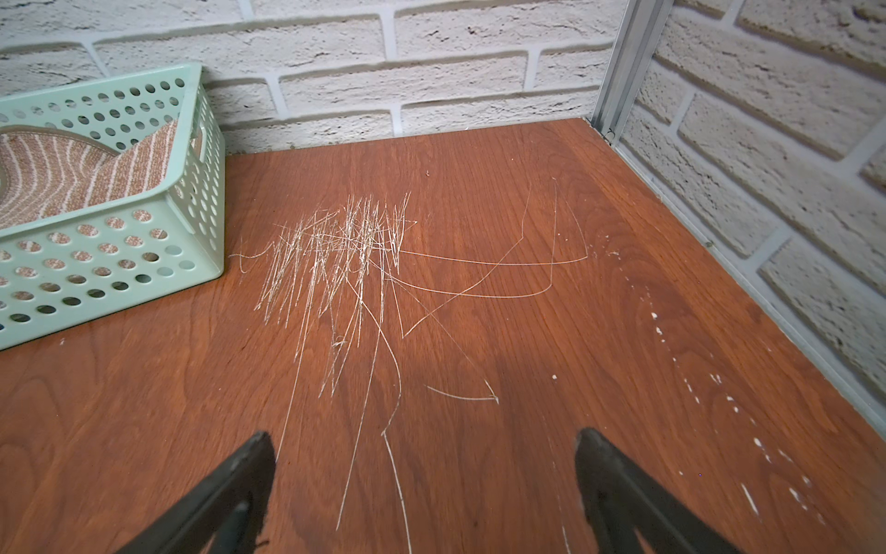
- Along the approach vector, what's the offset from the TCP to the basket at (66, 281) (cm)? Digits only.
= 11.7
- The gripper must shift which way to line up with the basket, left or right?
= left
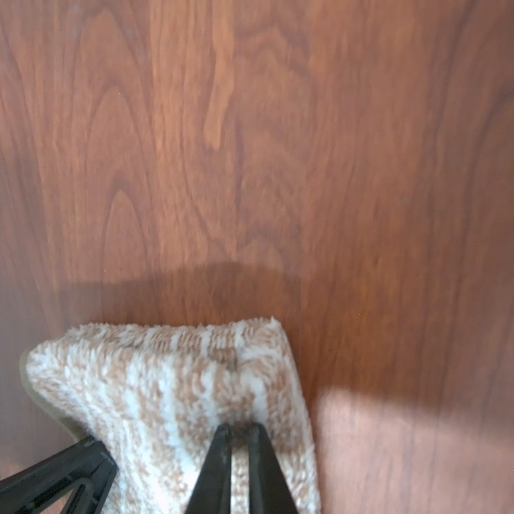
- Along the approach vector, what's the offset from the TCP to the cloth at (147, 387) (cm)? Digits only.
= 1.9
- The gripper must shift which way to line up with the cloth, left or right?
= left
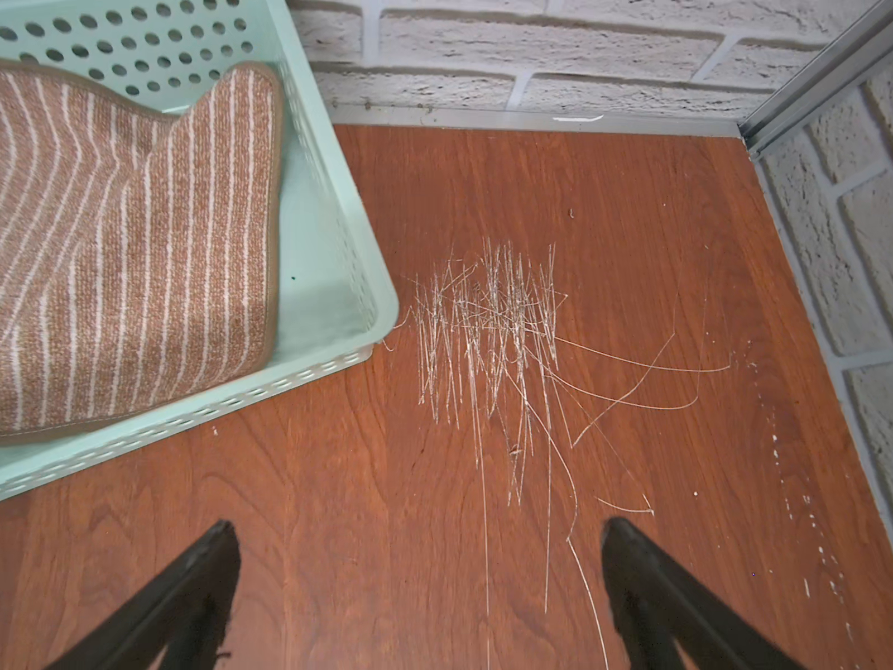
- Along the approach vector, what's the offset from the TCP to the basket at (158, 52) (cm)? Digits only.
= 24.2
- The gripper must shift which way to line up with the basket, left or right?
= left
